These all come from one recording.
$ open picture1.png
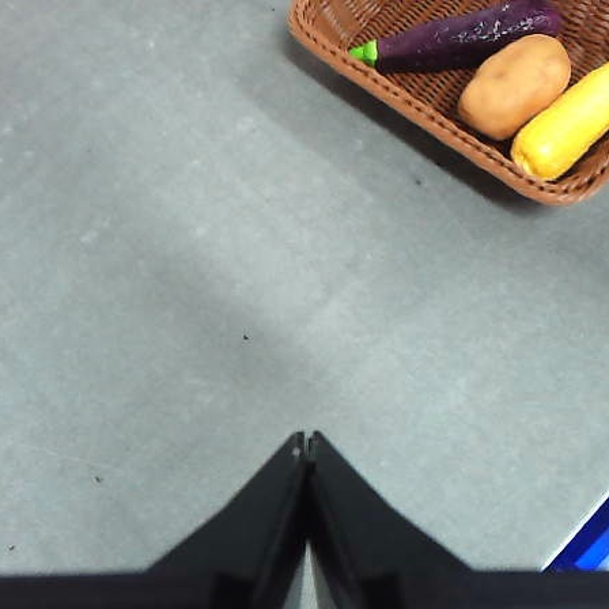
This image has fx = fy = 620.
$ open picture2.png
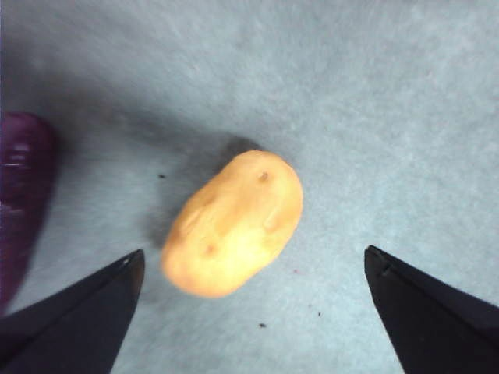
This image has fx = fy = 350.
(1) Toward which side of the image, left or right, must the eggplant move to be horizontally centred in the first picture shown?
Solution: Left.
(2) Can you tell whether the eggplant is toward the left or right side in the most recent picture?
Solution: Left.
